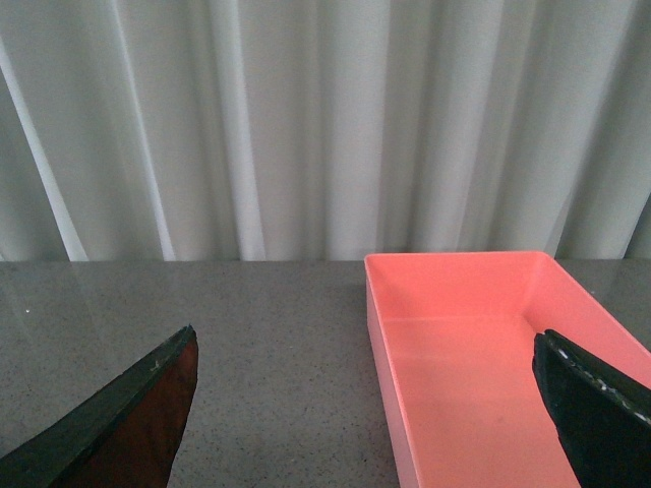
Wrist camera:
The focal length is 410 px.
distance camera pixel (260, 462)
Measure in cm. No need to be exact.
Roughly 38 centimeters

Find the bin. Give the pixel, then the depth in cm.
(478, 356), 50 centimeters

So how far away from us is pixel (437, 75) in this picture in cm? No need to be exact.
Roughly 58 centimeters

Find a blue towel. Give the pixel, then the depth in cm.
Not in this picture

